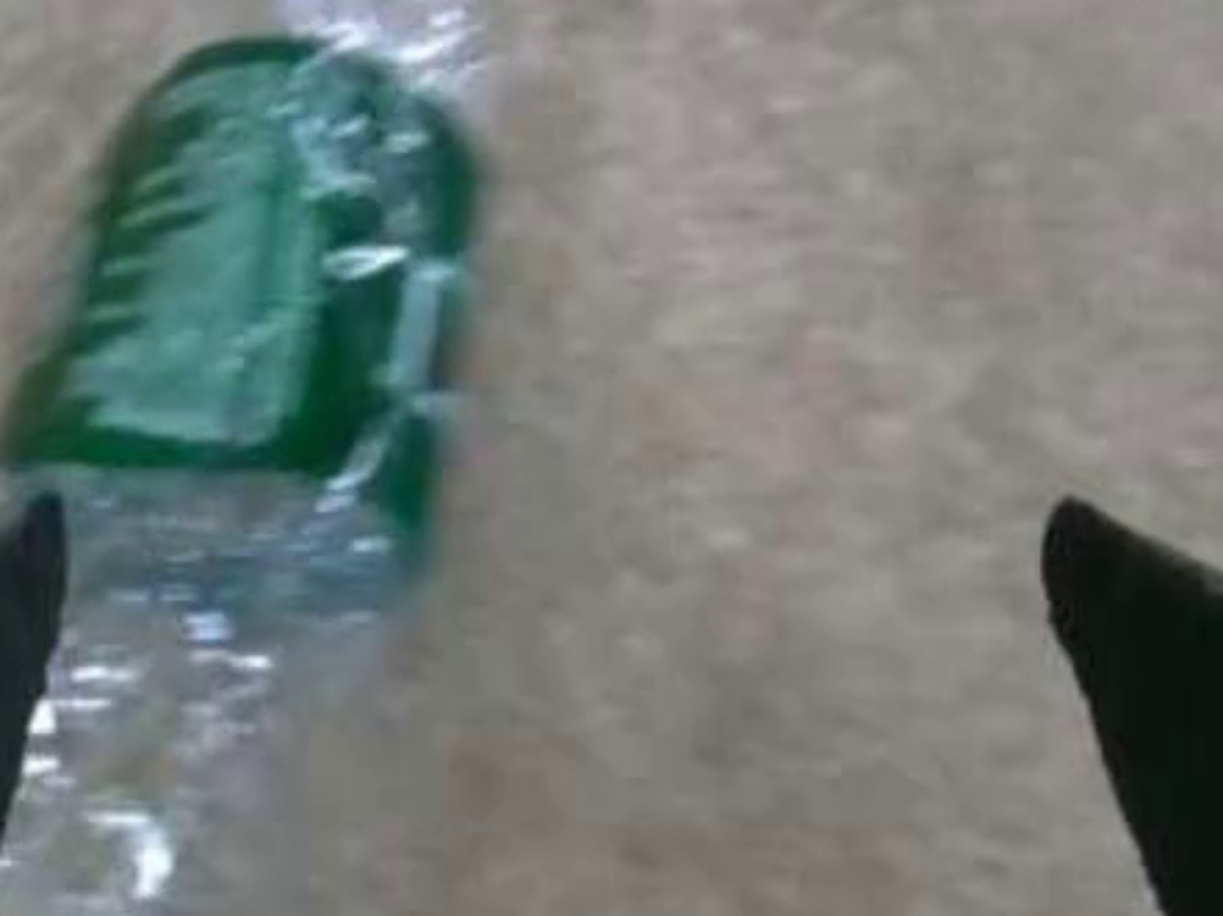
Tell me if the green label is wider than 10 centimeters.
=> No.
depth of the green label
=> 20.2 centimeters.
